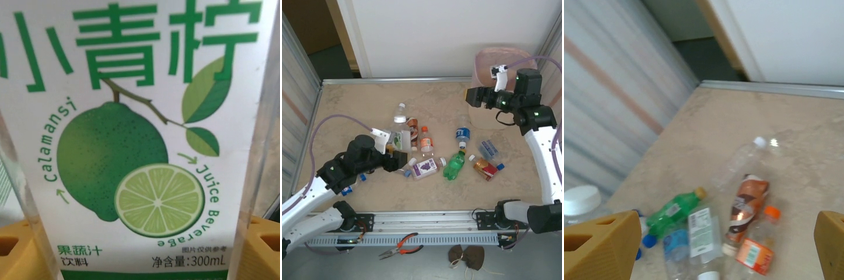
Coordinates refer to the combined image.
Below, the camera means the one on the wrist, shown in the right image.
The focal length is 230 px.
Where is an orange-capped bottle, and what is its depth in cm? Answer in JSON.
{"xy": [755, 248], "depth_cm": 39.2}
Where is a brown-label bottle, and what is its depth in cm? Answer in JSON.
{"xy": [746, 210], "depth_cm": 45.3}
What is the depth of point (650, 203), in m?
0.672
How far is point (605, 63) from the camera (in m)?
0.747
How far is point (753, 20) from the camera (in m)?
0.654
